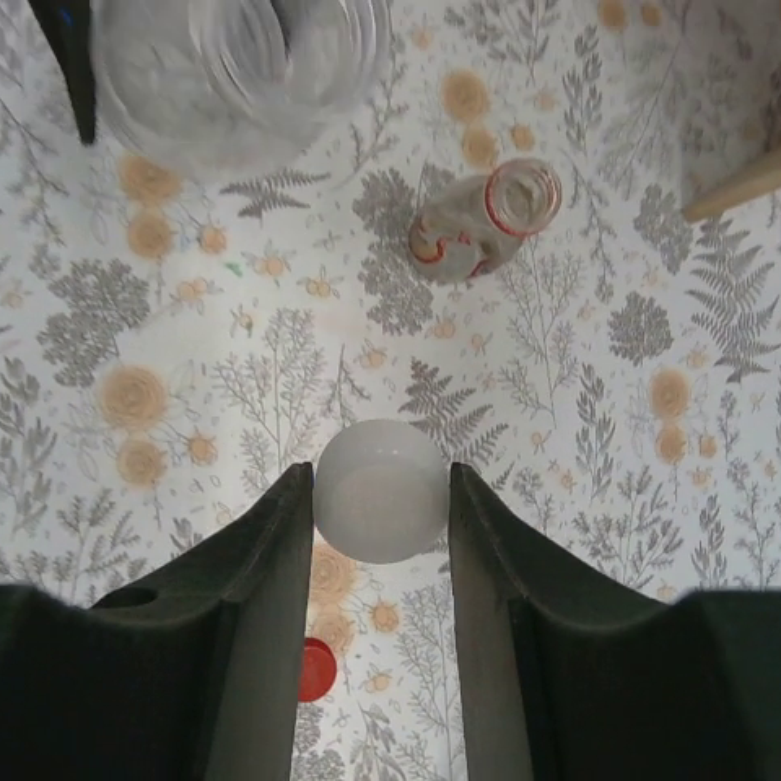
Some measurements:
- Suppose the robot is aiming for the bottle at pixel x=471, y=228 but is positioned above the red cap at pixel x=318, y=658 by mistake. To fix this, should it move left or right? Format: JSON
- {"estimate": "right"}
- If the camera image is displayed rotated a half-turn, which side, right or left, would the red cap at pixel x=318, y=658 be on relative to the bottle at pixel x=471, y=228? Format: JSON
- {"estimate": "right"}
